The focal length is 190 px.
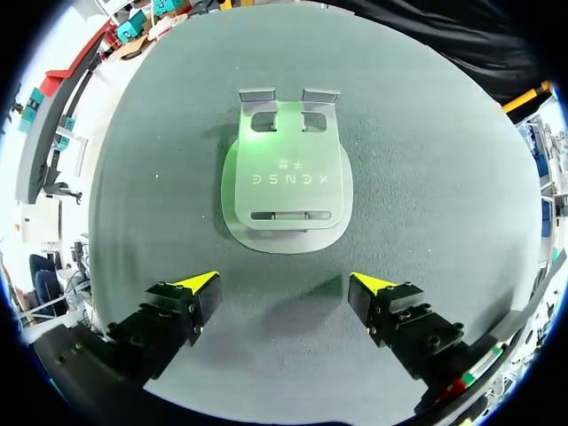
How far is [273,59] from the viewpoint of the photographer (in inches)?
4.89

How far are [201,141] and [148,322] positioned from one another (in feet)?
0.377

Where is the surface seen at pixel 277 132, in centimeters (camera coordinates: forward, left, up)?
(9.9, 0.5, 4.2)

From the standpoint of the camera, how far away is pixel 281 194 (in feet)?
0.316

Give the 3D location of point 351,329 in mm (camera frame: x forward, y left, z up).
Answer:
(110, -49, -89)

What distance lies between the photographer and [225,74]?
0.122m

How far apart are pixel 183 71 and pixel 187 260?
6.63 inches

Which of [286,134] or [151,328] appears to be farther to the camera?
[286,134]

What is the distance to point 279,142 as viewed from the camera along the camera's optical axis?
0.099 meters

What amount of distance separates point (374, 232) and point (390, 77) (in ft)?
0.487

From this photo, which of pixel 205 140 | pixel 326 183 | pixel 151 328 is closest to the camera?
pixel 151 328

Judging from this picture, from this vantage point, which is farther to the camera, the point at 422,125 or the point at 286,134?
the point at 422,125

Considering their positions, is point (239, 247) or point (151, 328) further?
point (239, 247)

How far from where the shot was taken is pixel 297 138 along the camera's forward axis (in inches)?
3.90

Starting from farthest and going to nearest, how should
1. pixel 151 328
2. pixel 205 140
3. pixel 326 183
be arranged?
pixel 205 140 → pixel 326 183 → pixel 151 328

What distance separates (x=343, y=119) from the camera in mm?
121

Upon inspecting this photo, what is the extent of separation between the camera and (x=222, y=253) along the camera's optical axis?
0.113 m

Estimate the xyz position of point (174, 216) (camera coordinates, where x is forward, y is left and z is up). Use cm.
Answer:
(11.3, 7.7, -0.6)

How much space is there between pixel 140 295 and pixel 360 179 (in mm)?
193

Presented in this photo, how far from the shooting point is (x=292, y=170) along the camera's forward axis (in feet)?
0.320

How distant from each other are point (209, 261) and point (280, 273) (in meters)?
0.047

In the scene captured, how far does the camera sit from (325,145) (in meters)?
0.099

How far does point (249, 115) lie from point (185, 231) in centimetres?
8.5
